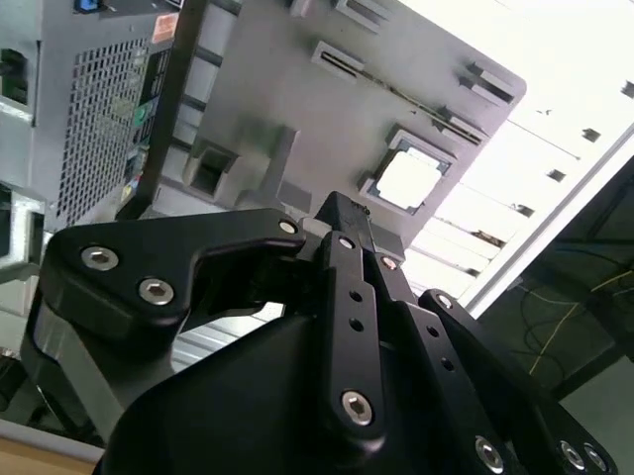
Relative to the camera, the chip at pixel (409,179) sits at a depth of thirty-three centimetres.
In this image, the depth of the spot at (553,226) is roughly thirty-seven centimetres.
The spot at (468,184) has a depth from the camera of thirty-five centimetres.
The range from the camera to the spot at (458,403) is seven centimetres.
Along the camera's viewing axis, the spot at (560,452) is eight centimetres out.
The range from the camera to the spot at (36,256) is twenty-two centimetres.
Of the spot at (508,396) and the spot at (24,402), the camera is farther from the spot at (24,402).
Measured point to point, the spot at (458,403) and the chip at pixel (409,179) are twenty-seven centimetres apart.
